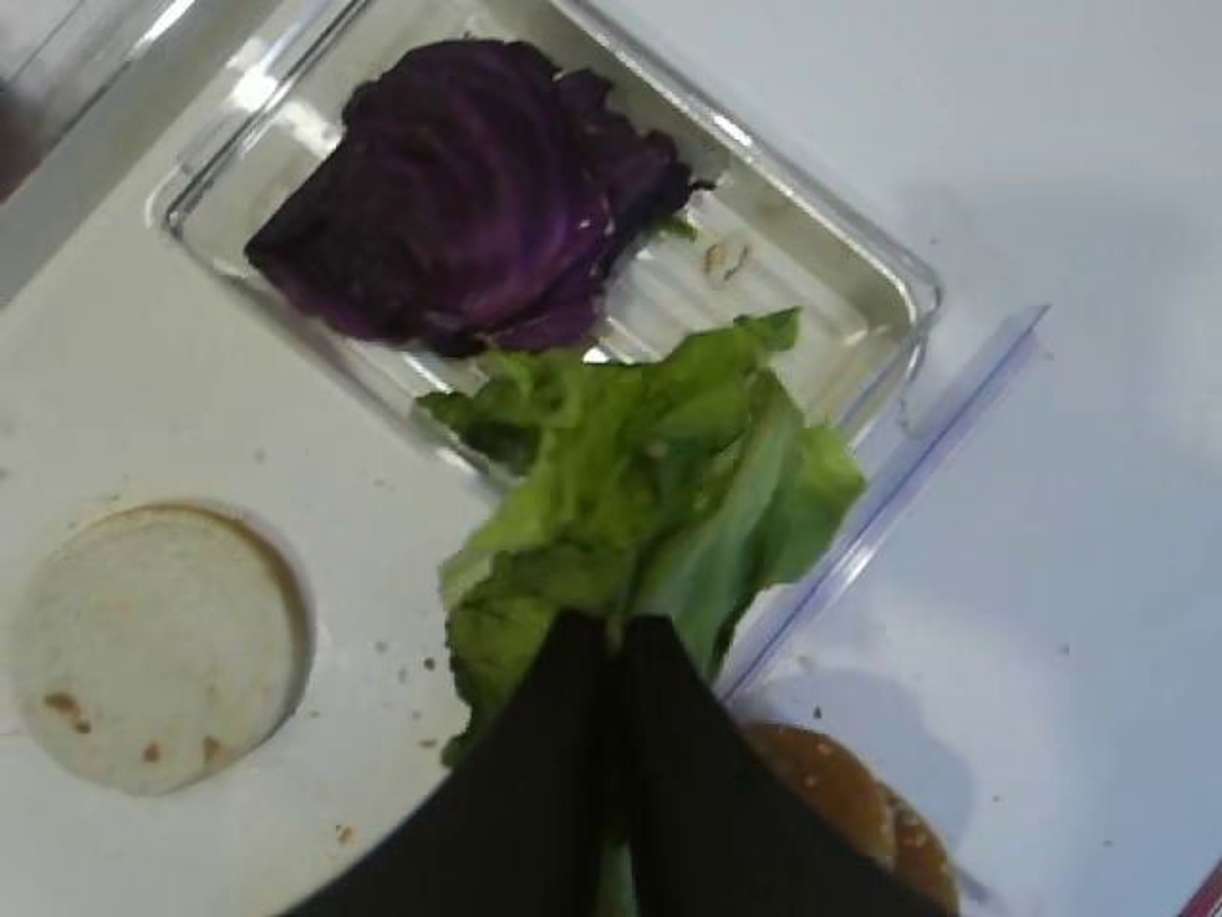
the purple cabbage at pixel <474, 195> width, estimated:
4.1 inches.
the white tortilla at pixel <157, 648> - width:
3.8 inches.
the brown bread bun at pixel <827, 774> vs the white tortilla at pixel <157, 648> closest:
The brown bread bun.
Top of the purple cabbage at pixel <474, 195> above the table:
1.8 inches.
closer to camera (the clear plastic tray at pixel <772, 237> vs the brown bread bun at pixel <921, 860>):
The brown bread bun.
